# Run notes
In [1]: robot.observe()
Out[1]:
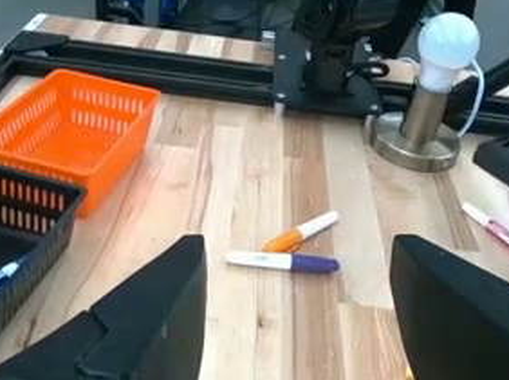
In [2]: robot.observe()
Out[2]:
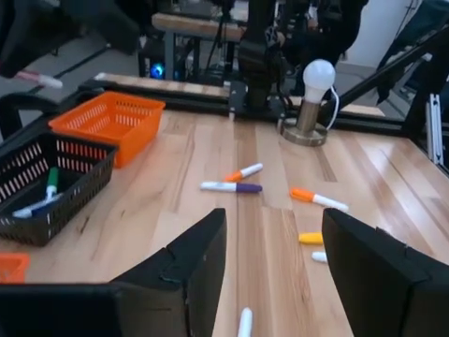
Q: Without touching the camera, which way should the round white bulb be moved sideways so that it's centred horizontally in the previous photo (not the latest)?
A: left
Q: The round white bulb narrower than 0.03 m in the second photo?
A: no
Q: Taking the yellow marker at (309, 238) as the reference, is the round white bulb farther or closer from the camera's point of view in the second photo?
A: farther
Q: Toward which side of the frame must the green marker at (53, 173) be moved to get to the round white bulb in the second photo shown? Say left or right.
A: right
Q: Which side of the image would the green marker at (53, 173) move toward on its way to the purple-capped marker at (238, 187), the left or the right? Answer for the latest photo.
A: right
